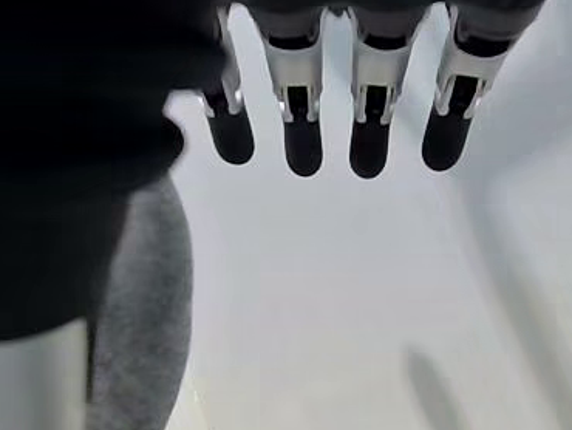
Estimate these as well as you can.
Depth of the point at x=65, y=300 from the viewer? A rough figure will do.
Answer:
approx. 7 centimetres
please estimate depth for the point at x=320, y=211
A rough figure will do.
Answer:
approx. 49 centimetres
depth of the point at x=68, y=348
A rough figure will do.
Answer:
approx. 8 centimetres
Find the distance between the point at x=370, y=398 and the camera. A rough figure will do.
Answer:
approx. 45 centimetres
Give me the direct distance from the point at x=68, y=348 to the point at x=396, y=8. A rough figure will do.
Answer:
approx. 8 centimetres
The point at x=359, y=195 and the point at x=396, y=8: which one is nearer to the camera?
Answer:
the point at x=396, y=8
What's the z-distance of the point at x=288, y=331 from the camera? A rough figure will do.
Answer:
approx. 52 centimetres
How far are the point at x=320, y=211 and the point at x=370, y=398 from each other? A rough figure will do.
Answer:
approx. 19 centimetres
